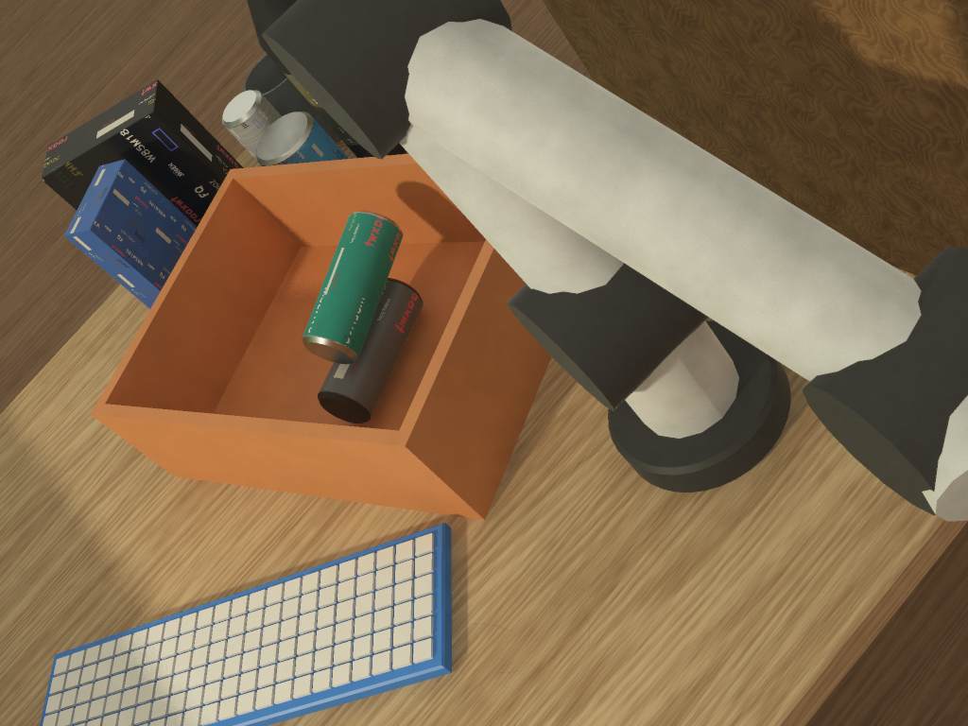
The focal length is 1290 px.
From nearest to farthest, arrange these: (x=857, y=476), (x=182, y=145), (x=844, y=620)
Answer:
(x=844, y=620) → (x=857, y=476) → (x=182, y=145)

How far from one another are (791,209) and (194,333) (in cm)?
73.3

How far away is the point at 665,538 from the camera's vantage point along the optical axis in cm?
95.7

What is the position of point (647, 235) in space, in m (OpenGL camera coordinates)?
(0.094, 0.073, -0.742)

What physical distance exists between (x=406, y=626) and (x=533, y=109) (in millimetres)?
453

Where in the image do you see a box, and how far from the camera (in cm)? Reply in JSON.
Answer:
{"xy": [130, 230], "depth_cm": 134.4}

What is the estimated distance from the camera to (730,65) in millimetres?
1545

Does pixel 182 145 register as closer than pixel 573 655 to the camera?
No

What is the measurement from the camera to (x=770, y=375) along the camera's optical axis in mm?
946

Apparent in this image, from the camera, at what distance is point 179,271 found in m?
1.29

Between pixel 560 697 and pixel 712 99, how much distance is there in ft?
3.16

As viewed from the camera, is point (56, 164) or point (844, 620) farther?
point (56, 164)

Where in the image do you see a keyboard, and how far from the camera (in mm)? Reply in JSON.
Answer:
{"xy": [272, 646], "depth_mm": 1078}

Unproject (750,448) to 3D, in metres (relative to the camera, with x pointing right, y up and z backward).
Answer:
(0.192, -0.062, -0.934)

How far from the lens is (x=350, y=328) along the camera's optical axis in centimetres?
113.9

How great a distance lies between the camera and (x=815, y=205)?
66.93 inches

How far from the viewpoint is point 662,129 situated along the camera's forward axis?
2.478 ft

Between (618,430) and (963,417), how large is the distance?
33.9 cm

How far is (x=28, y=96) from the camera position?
4.31 metres
